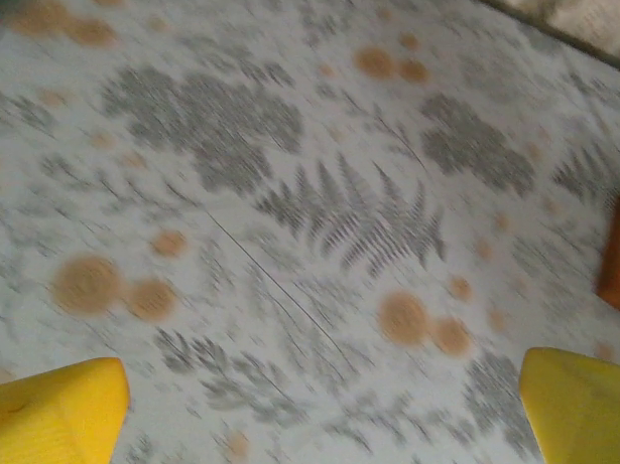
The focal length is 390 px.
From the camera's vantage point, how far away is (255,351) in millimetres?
259

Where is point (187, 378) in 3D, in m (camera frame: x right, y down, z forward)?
(-0.076, 0.091, 0.244)

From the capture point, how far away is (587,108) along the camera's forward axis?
1.386ft

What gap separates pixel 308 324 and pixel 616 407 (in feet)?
0.712

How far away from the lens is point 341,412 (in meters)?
0.258

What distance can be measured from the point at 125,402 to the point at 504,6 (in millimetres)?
547

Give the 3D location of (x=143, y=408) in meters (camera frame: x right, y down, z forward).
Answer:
(-0.099, 0.105, 0.233)

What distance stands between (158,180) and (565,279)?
13.55 inches

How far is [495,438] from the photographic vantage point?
0.905 feet

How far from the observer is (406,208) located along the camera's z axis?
323 mm

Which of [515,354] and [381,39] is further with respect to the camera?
[381,39]

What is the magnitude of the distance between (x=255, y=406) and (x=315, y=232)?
0.415ft

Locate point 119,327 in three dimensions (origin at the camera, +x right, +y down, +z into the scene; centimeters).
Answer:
(-11.8, 6.0, 24.5)

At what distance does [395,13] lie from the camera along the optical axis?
401 mm

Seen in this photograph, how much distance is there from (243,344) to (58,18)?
0.291 m

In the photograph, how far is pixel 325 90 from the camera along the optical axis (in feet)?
1.131

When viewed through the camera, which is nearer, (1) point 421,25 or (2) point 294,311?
(2) point 294,311

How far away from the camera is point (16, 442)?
0.210 feet

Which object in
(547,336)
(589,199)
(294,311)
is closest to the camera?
(294,311)

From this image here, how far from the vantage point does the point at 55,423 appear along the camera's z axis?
2.85 inches

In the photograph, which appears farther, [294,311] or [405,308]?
[405,308]

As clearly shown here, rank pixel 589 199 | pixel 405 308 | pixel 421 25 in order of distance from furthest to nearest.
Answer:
pixel 421 25
pixel 589 199
pixel 405 308

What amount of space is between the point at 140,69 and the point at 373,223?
0.221 m
